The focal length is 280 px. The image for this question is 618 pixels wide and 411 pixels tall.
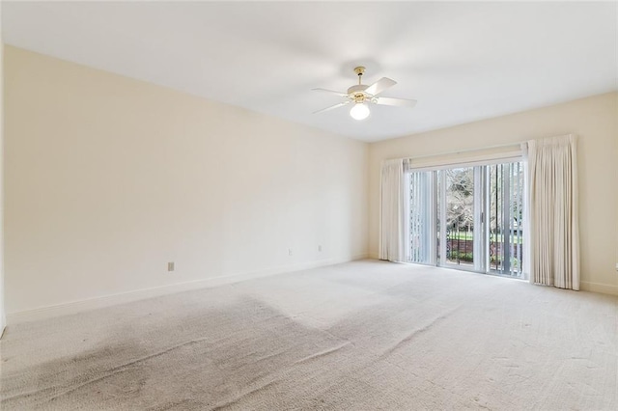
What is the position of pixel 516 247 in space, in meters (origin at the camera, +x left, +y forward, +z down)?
(-3.44, 4.73, 0.70)

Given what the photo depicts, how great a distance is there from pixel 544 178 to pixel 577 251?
109 centimetres

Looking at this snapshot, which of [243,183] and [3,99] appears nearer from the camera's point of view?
[3,99]

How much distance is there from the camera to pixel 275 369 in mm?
2027

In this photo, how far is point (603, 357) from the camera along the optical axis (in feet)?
7.14

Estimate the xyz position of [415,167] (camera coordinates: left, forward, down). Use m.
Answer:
(-2.17, 5.80, -0.78)

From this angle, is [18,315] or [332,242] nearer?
[18,315]

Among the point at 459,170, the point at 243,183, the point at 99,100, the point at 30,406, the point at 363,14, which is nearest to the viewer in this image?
the point at 30,406

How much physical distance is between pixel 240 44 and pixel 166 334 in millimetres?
2751

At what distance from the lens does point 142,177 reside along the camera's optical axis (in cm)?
349

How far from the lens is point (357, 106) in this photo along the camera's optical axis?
303 cm

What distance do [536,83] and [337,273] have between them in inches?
149

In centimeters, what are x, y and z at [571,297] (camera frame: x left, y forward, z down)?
(-331, 360, 116)

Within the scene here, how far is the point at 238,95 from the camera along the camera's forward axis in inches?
155

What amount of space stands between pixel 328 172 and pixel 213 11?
3.80 m

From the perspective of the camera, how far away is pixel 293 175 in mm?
5129

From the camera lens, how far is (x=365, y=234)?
21.4 feet

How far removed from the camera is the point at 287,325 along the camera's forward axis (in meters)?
2.78

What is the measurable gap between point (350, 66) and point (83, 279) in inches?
145

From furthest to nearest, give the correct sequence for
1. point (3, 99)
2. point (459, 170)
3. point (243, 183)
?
point (459, 170) → point (243, 183) → point (3, 99)

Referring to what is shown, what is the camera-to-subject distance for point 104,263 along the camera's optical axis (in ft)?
10.6

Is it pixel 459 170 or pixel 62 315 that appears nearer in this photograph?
pixel 62 315

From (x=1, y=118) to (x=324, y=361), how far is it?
11.8 ft
